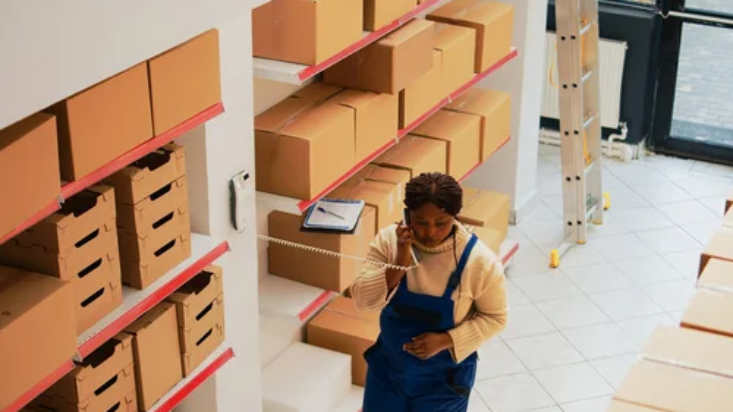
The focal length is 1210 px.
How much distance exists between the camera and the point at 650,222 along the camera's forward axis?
7.89 m

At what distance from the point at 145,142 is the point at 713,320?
1.89 metres

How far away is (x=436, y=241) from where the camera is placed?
14.1 feet

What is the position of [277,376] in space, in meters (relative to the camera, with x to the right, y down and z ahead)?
(-0.41, 0.78, 5.58)

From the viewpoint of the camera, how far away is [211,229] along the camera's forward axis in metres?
4.59

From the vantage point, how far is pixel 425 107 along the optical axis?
237 inches

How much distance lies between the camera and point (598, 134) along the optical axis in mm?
7597

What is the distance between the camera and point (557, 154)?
353 inches

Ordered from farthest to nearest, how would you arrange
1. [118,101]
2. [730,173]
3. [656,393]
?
[730,173] > [118,101] > [656,393]

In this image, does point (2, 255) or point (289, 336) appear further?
point (289, 336)

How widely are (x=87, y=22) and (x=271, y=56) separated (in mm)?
1726

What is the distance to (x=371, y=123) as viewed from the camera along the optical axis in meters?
5.46

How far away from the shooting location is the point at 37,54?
3.09 meters

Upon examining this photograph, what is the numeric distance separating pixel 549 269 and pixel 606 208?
96 cm

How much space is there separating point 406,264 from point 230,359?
0.97 meters

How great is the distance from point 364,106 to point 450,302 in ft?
4.25

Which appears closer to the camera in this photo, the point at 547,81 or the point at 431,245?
the point at 431,245

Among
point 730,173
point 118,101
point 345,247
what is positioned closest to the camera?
point 118,101

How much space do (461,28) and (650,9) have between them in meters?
2.76

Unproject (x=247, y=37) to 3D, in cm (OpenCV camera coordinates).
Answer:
(-44, -62, 448)

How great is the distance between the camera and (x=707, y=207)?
26.5ft

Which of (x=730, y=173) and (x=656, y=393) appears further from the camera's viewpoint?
(x=730, y=173)

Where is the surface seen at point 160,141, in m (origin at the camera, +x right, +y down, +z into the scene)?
(-0.68, -0.21, 4.03)
